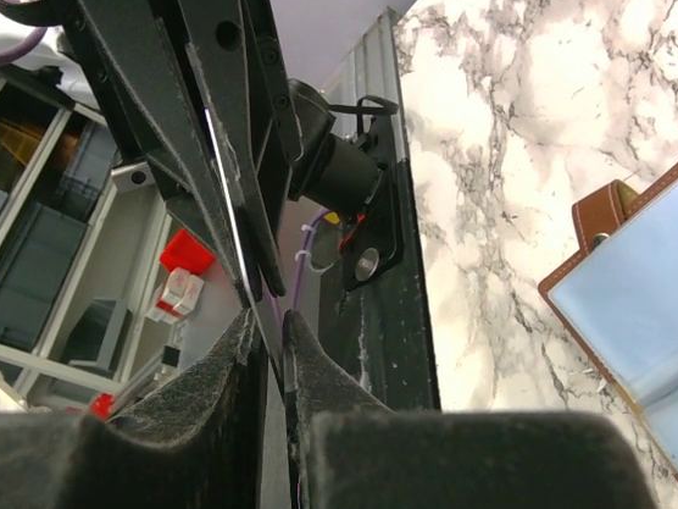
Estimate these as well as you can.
Report the depth value at the spot at (33, 321). In m, please. Roughly is fine. Just the number.

1.93

Tell me the distance from the viewpoint to the spot at (204, 169). In m, please. Roughly is fine. Just the number.

0.15

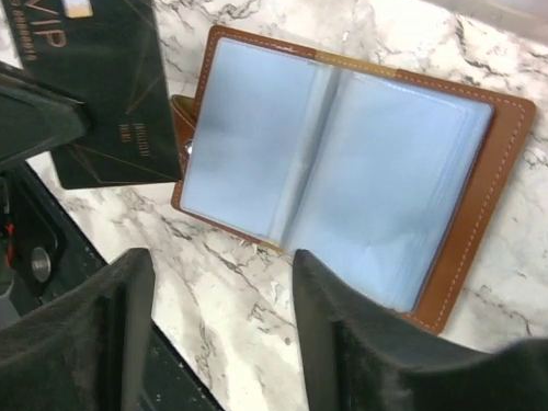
Report the depth value at the spot at (294, 363). In m, please. Roughly is fine. Just the number.

0.26

Tell me the distance from the viewpoint to the spot at (266, 170). In m, please. Roughly is fine. Just the number.

0.24

